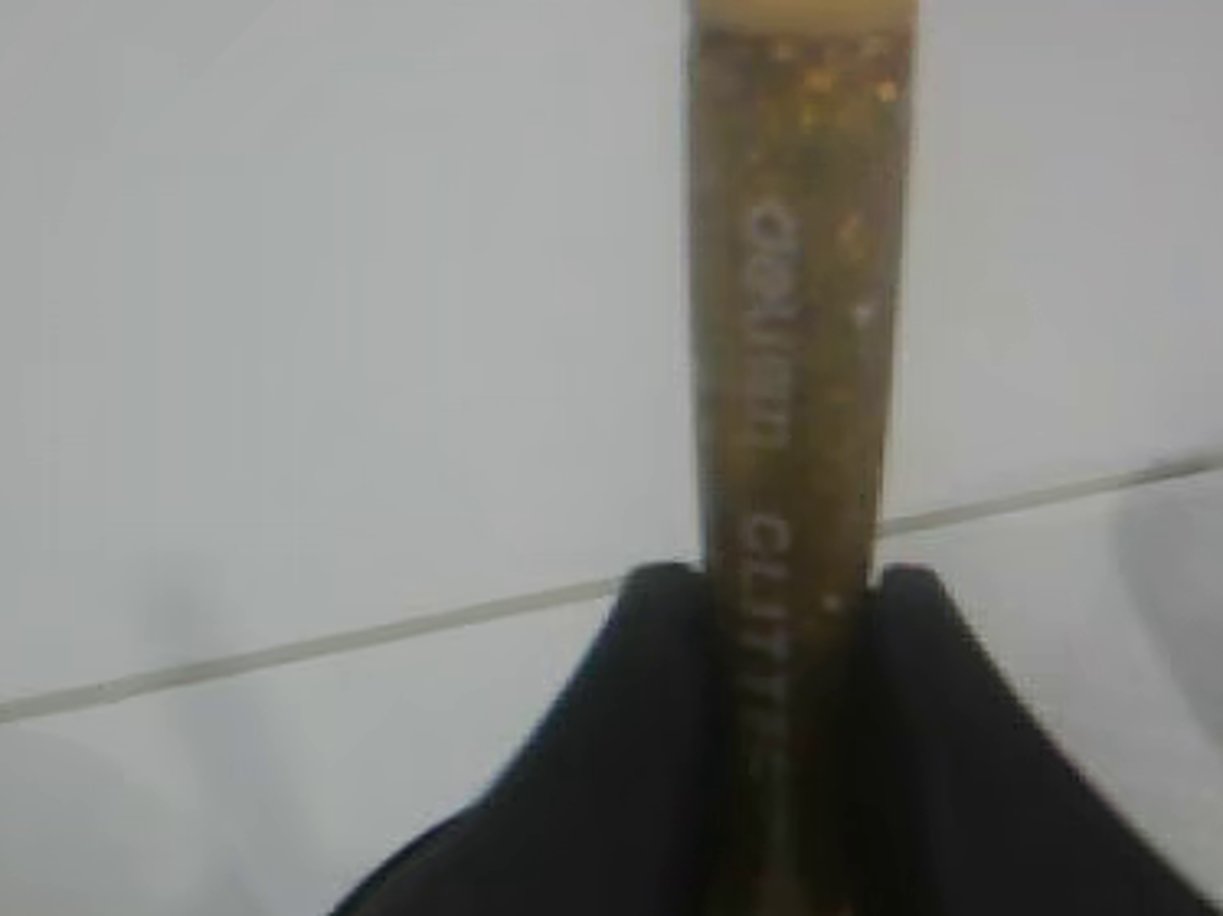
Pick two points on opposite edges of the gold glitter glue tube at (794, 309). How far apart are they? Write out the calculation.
Real span ≈ 1.3 cm
Endpoints: (696, 307), (895, 313)
Apparent span = √((895 − 696)² + (313 − 307)²) = 199 px
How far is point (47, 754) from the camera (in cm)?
29.1
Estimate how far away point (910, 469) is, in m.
0.375
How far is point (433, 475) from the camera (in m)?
0.357
